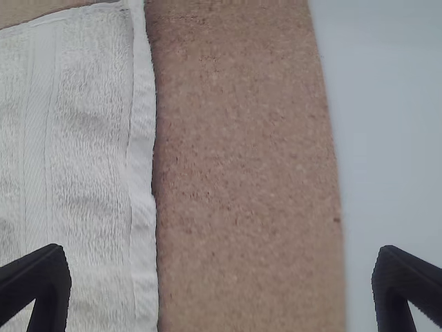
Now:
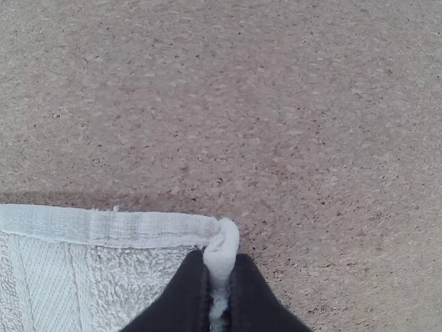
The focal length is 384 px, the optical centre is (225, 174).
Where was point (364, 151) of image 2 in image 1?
out of view
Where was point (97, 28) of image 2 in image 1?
out of view
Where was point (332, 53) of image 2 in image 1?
out of view
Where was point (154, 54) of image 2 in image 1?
out of view
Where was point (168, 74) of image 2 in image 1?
out of view
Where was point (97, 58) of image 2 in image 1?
out of view
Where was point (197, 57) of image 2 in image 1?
out of view
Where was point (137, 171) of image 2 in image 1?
out of view
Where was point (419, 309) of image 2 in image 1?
[251, 50]
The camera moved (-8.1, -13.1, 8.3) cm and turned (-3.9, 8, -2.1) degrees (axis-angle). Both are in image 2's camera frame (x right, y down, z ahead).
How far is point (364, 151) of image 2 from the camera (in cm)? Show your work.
Match in image 1: out of view, so can't triangulate
Depth by eye: about 10.9 cm
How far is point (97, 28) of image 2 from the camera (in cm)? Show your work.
Match in image 1: out of view, so can't triangulate
Depth by eye: about 10.3 cm
